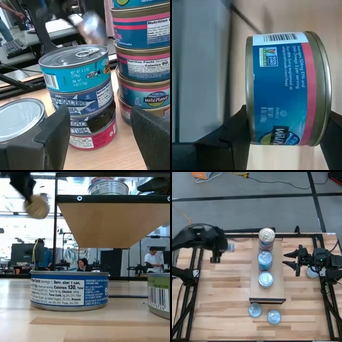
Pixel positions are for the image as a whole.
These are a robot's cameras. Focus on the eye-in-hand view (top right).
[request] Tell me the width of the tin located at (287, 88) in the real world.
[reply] 4.4 centimetres.
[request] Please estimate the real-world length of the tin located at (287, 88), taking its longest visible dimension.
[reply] 7.0 centimetres.
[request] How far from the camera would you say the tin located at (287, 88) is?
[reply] 7.8 centimetres.
